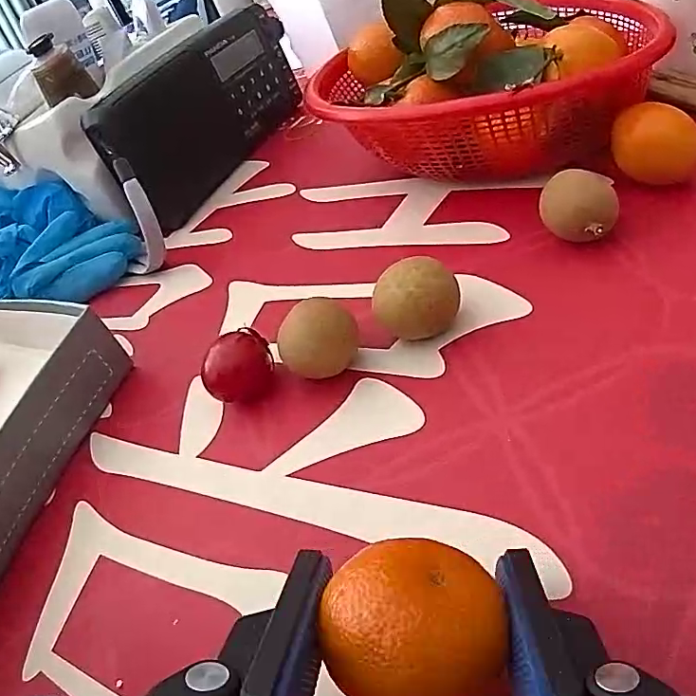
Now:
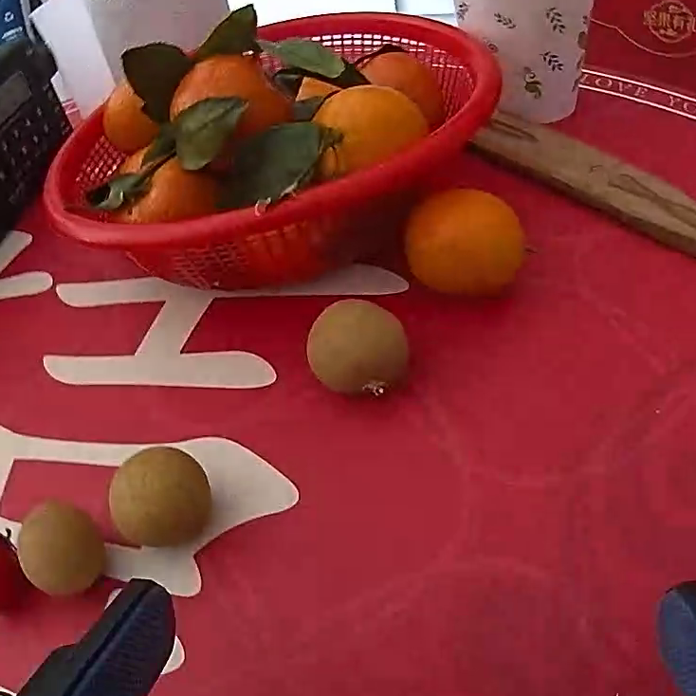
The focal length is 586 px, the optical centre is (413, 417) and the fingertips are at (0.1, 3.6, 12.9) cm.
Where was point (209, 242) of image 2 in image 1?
[463, 121]
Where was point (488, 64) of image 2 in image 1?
[664, 21]
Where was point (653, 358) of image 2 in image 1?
out of view
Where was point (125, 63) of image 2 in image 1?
[383, 0]
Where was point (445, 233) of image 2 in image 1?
[641, 130]
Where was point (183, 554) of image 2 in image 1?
[429, 348]
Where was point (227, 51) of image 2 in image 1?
out of view
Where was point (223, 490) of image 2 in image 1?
[467, 303]
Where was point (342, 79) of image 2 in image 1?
[554, 22]
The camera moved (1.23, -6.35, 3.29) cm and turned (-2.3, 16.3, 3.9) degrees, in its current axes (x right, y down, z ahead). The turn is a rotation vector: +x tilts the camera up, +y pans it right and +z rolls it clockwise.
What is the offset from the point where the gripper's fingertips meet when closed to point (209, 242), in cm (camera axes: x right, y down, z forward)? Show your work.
In image 1: (463, 121)
Lens distortion: too large to triangulate
Depth: about 14.0 cm
Right of the camera: about -5.3 cm
Down from the camera: about -4.5 cm
Offset = (right, down, depth) - fingertips = (-5.3, -4.5, 14.0) - (0.1, 3.6, 12.9) = (-5.4, -8.1, 1.1) cm
Between the fingers? no
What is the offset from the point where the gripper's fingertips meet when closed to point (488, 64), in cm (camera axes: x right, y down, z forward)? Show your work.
In image 1: (664, 21)
Lens distortion: too large to triangulate
Depth: about 17.5 cm
Right of the camera: about 2.6 cm
Down from the camera: about -12.2 cm
Offset = (right, down, depth) - fingertips = (2.6, -12.2, 17.5) - (0.1, 3.6, 12.9) = (2.5, -15.8, 4.6) cm
Between the fingers? no
